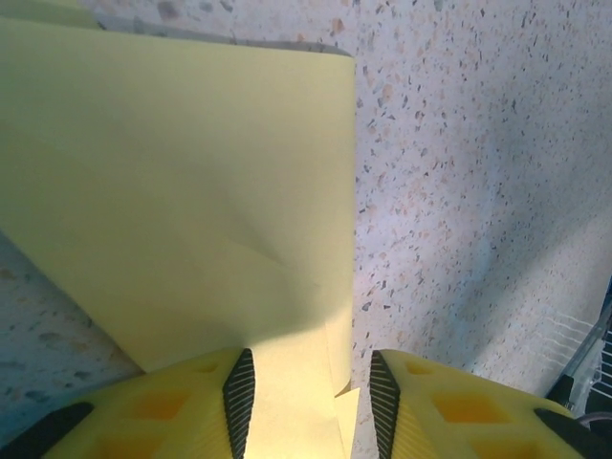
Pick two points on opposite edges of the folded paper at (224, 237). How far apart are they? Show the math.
Real span ≈ 7.7 cm
Opposite edges: (10, 237), (352, 237)
Span in the image = 352 - 10 = 342 px
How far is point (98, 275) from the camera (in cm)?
6.5
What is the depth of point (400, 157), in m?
0.12
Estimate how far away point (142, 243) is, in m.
0.07
